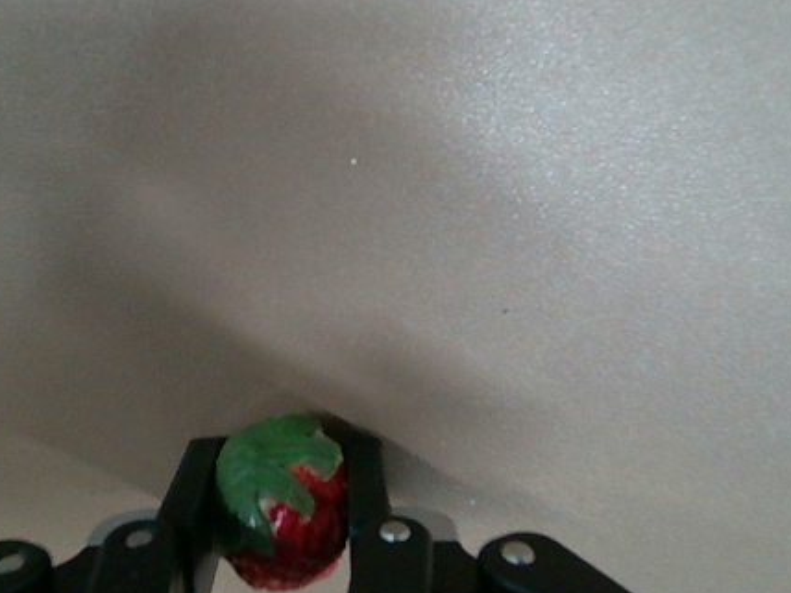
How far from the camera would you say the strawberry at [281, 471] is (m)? 0.133
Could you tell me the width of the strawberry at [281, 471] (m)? 0.023
